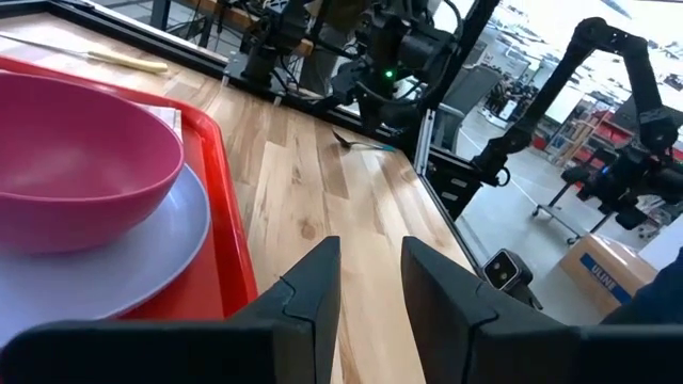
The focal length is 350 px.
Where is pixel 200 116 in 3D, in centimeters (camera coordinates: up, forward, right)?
(10.8, 47.6, -19.8)

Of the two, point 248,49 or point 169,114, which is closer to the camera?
point 169,114

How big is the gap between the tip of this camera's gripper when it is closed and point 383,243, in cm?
34.4

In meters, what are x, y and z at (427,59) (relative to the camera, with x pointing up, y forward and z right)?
(0.197, 0.499, 0.121)

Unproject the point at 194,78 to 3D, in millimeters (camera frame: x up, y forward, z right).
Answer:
(219, 643, -278)

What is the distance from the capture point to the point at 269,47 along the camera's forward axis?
0.676 meters

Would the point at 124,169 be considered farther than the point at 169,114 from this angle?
No

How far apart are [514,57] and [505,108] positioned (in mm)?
674

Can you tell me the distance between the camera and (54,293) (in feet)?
0.701

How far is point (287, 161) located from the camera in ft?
1.722

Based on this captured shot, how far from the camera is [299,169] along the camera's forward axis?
1.713 ft

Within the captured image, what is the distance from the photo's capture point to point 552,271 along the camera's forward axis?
287.9 centimetres

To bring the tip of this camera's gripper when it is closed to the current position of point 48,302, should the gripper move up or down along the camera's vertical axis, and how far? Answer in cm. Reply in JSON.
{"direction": "down", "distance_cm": 4.6}

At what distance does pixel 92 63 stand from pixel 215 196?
1.156 ft

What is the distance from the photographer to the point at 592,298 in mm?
2698

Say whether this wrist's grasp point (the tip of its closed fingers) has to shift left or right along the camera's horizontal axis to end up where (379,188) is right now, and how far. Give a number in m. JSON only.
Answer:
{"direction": "right", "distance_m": 0.050}

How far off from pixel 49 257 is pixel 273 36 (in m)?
0.542

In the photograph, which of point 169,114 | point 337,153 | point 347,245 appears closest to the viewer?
point 347,245

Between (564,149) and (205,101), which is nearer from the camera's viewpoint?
(205,101)

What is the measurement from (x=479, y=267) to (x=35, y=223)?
19.25 inches

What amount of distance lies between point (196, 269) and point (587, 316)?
2997 mm

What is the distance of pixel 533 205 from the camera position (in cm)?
411.9

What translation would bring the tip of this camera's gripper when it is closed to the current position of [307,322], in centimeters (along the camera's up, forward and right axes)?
(-0.3, -5.0, -1.6)

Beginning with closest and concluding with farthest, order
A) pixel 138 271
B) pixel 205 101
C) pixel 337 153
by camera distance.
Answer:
pixel 138 271
pixel 205 101
pixel 337 153

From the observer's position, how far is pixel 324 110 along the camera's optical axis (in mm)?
753

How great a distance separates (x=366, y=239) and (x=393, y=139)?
42.2 cm

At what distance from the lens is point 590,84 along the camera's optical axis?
15.448 ft
